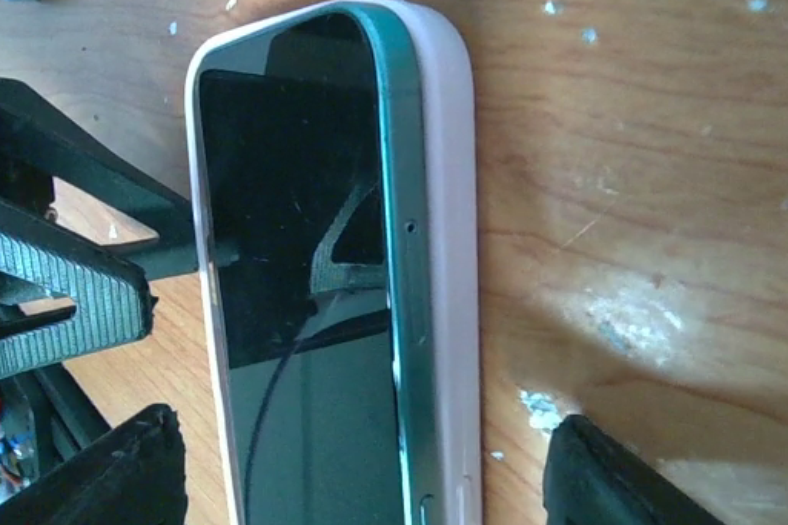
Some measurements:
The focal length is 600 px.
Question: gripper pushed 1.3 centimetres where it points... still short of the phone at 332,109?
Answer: yes

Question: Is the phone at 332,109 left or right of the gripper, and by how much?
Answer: left by 0.6 centimetres

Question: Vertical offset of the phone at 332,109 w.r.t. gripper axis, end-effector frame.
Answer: up by 4.6 centimetres

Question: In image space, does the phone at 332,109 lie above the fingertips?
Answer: yes

